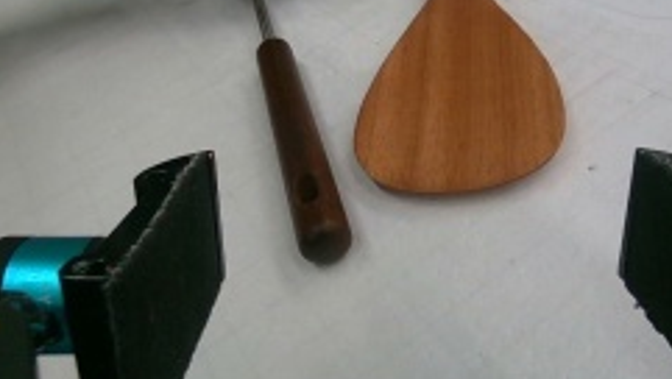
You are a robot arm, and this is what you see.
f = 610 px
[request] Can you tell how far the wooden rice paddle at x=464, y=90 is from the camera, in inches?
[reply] The wooden rice paddle at x=464, y=90 sits about 8.9 inches away.
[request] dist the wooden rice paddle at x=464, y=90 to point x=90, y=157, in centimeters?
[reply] Roughly 17.1 centimeters in a straight line.
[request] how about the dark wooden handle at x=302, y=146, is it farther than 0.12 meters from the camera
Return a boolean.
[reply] true
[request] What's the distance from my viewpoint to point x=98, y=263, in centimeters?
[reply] It's about 7.1 centimeters away.
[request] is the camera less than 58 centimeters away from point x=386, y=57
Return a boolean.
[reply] true
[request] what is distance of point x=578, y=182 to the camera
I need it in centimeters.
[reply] 19.2 centimeters from the camera.
